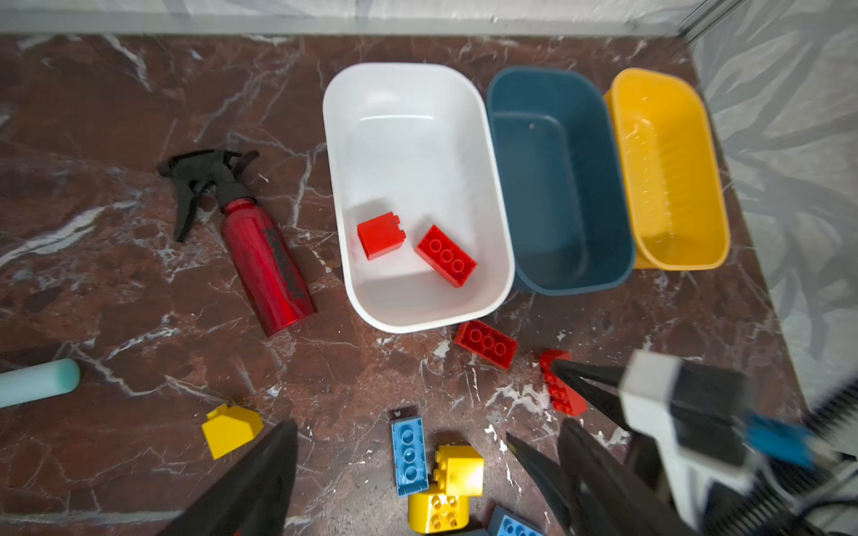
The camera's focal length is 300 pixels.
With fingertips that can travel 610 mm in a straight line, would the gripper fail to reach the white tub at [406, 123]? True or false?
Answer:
false
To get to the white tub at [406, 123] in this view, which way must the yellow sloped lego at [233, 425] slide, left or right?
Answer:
right
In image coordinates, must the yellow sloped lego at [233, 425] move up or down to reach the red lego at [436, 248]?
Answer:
up
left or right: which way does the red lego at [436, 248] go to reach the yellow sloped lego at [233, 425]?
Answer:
left
